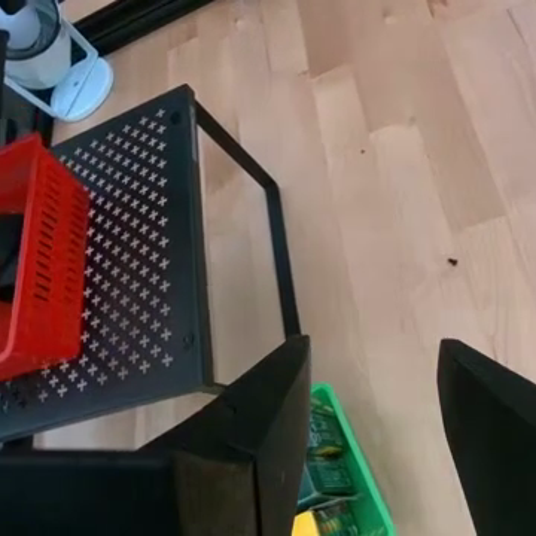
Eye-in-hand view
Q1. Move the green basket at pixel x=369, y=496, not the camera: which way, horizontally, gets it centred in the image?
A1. left

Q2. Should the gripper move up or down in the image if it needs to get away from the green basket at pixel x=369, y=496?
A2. up

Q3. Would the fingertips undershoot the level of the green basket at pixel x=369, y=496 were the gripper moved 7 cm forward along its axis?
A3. yes

